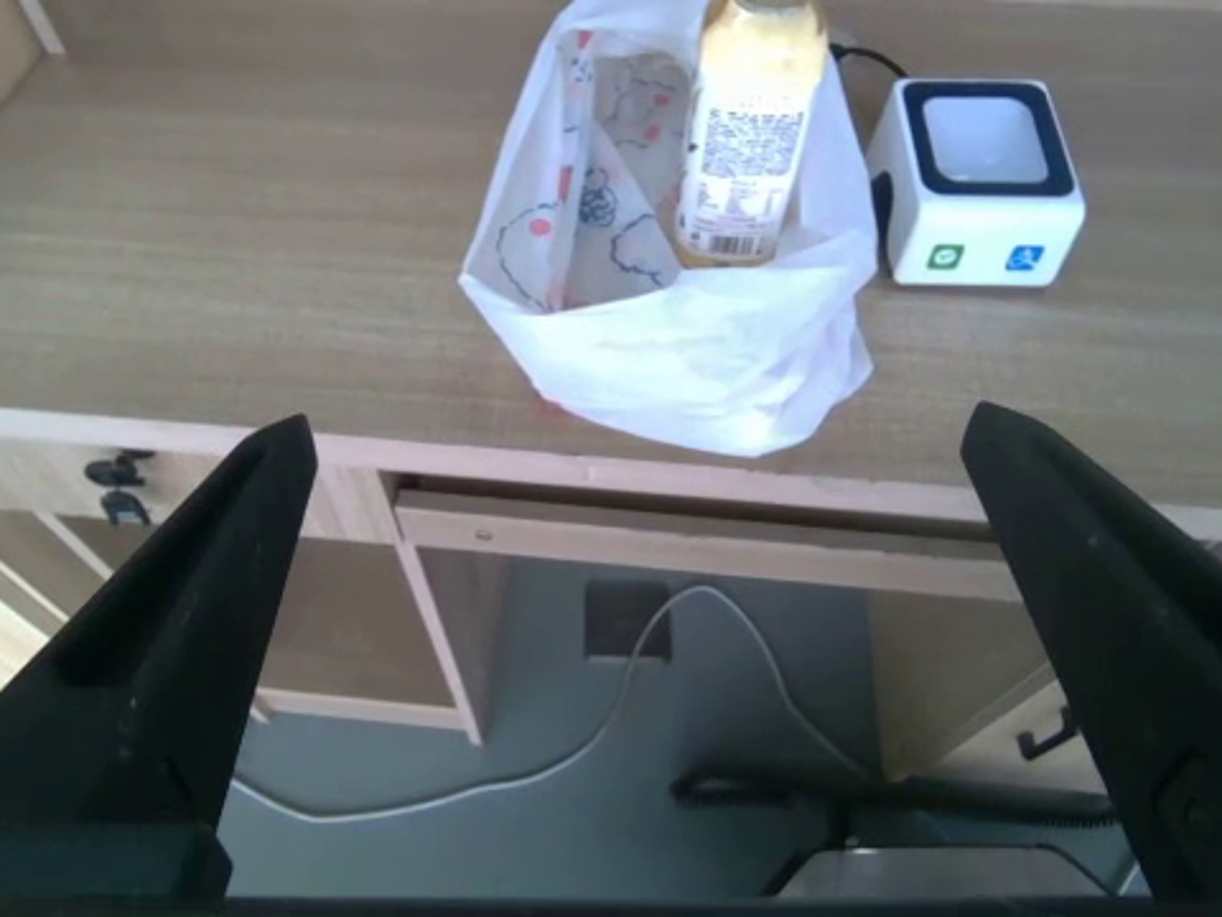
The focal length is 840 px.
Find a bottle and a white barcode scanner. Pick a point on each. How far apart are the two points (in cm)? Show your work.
Bottle: at (765, 42), depth ≈ 37.2 cm
White barcode scanner: at (978, 199), depth ≈ 43.8 cm
Gap across the image ≈ 13.8 cm
Depth gap = 43.8 − 37.2 = 6.6 cm
Distance = √(gap across the image² + depth gap²) = √(13.8² + 6.6²) = 15.3 cm
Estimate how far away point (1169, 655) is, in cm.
8.4
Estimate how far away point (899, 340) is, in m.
0.459
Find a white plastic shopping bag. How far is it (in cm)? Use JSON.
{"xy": [706, 360], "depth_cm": 35.9}
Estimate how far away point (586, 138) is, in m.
0.500
